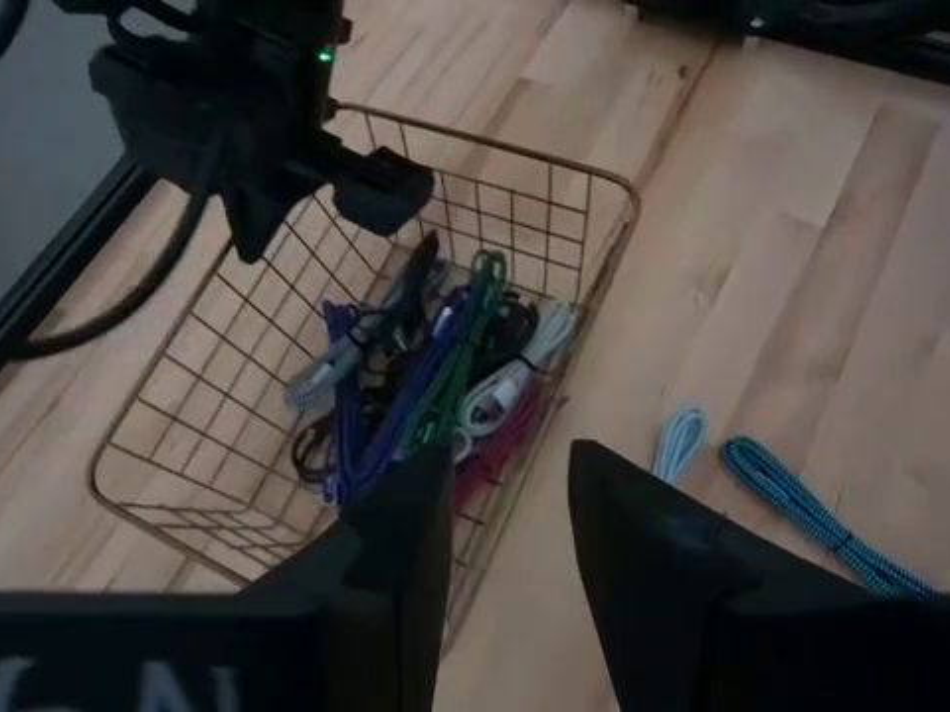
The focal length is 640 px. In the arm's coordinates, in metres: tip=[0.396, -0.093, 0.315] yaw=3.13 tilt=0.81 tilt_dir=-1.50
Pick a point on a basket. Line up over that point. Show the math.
Basket: pixel (192, 477)
Going straight down, the gripper lands at: (524, 622)
Gap right in the picture ≈ -0.235 m
Gap up in the picture ≈ 0.099 m
Picture right, in the arm's axes = (cos(yaw), sin(yaw)) = (cos(3.13), sin(3.13)) = (-1.000, 0.012)
Picture up, in the arm's axes = (-sin(yaw), cos(yaw)) = (-0.012, -1.000)
Move = gap right * picture right + gap up * picture up = -0.235 * (-1.000, 0.012) + 0.099 * (-0.012, -1.000) = (0.234, -0.102) m
Target = tip + move = (0.396, -0.093) + (0.234, -0.102) = (0.630, -0.195) m
Distance to move = sqrt(0.234^2 + (-0.102)^2) = 0.255 m
Lined up already (within 0.02 m)? 0.255 >= 0.02, so no
